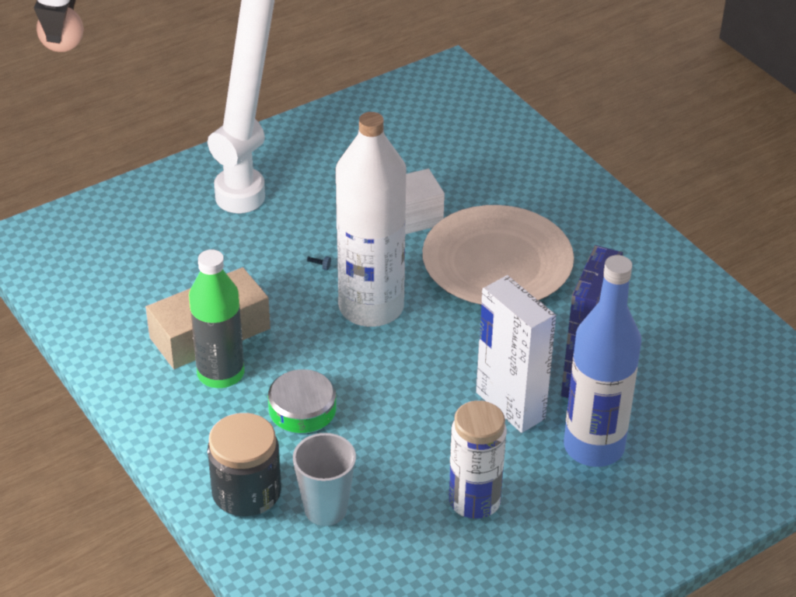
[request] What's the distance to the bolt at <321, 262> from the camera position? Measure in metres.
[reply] 2.33
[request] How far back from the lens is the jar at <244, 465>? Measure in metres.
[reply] 1.95
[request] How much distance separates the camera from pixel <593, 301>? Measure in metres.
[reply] 2.04
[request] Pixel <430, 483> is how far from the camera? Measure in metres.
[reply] 2.06
